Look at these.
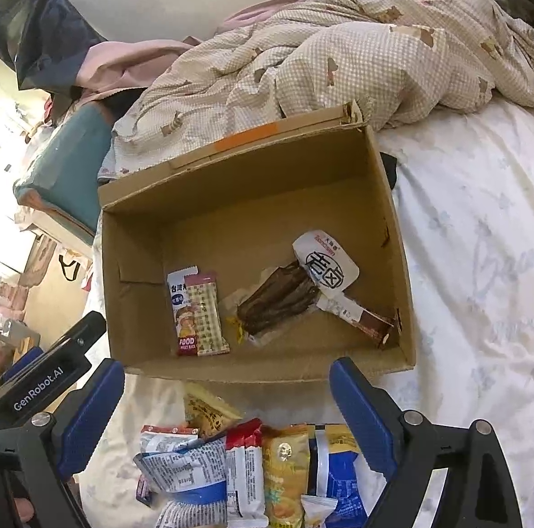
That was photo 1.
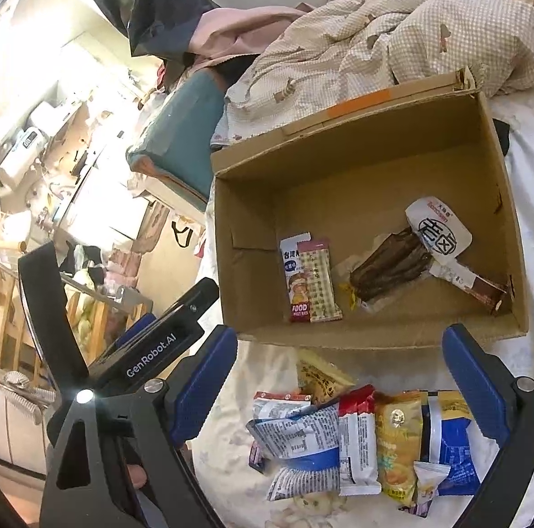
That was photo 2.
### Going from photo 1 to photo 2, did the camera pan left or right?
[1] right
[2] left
2

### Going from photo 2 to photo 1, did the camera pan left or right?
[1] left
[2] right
2

